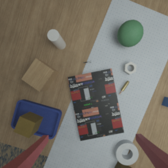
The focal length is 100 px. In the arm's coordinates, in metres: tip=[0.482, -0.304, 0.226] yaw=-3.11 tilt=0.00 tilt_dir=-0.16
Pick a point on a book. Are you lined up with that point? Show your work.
Book: pixel (96, 104)
Going straight down, the gripper lands at: (91, 104)
Offset right in the image ≈ 0.013 m
Offset up in the image ≈ -0.001 m
Image right, in the arm's axes = (cos(yaw), sin(yaw)) = (cos(-3.11), sin(-3.11)) = (-1.000, -0.032)
Image up, in the arm's axes = (-sin(yaw), cos(yaw)) = (0.032, -1.000)
Move = offset right * image right + offset up * image up = 0.013 * (-1.000, -0.032) + (-0.001) * (0.032, -1.000) = (-0.013, 0.001) m
Goal = tip + move = (0.482, -0.304) + (-0.013, 0.001) = (0.469, -0.303) m
Distance to move = sqrt((-0.013)^2 + 0.001^2) = 0.013 m
Lined up (within 0.02 m)? 0.013 < 0.02, so yes
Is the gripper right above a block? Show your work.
Block: pixel (39, 75)
Going straight down, the gripper lands at: (91, 104)
Offset right in the image ≈ -0.135 m
Offset up in the image ≈ 0.086 m
Image right, in the arm's axes = (cos(yaw), sin(yaw)) = (cos(-3.11), sin(-3.11)) = (-1.000, -0.032)
Image up, in the arm's axes = (-sin(yaw), cos(yaw)) = (0.032, -1.000)
Move = offset right * image right + offset up * image up = -0.135 * (-1.000, -0.032) + 0.086 * (0.032, -1.000) = (0.138, -0.082) m
Goal = tip + move = (0.482, -0.304) + (0.138, -0.082) = (0.620, -0.386) m
Distance to move = sqrt(0.138^2 + (-0.082)^2) = 0.161 m
Lined up (within 0.02 m)? 0.161 >= 0.02, so no
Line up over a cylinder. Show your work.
Cylinder: pixel (56, 39)
Going straight down, the gripper lands at: (91, 104)
Offset right in the image ≈ -0.082 m
Offset up in the image ≈ 0.173 m
Image right, in the arm's axes = (cos(yaw), sin(yaw)) = (cos(-3.11), sin(-3.11)) = (-1.000, -0.032)
Image up, in the arm's axes = (-sin(yaw), cos(yaw)) = (0.032, -1.000)
Move = offset right * image right + offset up * image up = -0.082 * (-1.000, -0.032) + 0.173 * (0.032, -1.000) = (0.088, -0.170) m
Goal = tip + move = (0.482, -0.304) + (0.088, -0.170) = (0.570, -0.474) m
Distance to move = sqrt(0.088^2 + (-0.170)^2) = 0.191 m
Already lined up (within 0.02 m)? 0.191 >= 0.02, so no
